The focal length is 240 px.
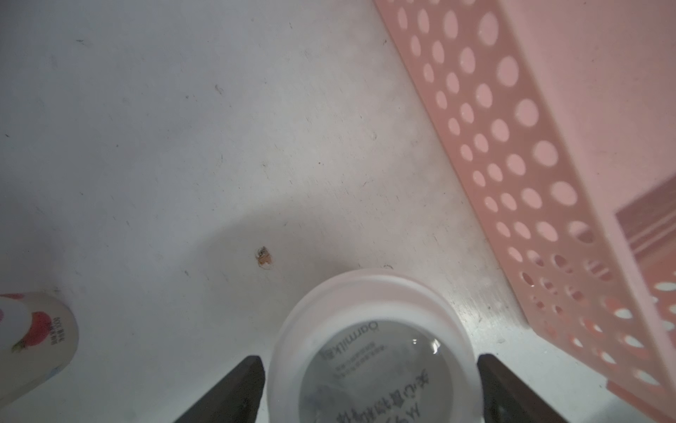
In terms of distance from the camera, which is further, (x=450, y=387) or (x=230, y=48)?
(x=230, y=48)

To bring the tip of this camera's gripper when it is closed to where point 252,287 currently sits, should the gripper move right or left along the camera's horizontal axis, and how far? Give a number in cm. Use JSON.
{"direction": "left", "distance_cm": 6.2}

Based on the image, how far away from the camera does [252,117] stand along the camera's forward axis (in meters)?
0.14

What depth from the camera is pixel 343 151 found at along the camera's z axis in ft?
0.47

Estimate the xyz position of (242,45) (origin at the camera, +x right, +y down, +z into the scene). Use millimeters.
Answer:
(-67, -100, 140)

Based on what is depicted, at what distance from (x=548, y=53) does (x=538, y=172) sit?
119 mm

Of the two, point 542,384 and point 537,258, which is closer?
point 537,258

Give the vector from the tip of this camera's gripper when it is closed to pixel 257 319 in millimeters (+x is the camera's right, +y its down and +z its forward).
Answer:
(-59, 2, 45)

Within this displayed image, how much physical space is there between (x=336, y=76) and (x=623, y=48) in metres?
0.19

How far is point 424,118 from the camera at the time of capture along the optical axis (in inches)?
5.83

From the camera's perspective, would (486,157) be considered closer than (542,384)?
Yes

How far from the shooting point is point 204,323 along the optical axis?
0.14 metres

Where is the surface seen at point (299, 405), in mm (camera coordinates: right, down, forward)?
(-19, 55, 77)

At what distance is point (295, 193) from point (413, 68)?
98mm

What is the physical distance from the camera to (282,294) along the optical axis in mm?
142

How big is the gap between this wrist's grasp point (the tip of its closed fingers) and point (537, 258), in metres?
0.10

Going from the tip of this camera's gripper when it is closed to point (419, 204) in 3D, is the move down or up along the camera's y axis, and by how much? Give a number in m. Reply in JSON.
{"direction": "up", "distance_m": 0.062}

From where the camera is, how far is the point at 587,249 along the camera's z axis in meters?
0.08

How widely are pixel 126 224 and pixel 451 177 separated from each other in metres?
0.20

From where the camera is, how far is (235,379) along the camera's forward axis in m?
0.08

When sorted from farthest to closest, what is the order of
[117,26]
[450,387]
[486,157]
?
[117,26] > [486,157] > [450,387]

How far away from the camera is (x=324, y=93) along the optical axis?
0.14 m

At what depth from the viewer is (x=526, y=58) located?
74 mm

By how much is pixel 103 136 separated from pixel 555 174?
0.22 meters

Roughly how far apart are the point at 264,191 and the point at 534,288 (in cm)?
16.0

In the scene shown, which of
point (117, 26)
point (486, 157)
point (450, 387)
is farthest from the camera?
point (117, 26)

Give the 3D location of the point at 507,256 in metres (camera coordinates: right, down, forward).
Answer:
(0.088, 0.017, 0.139)
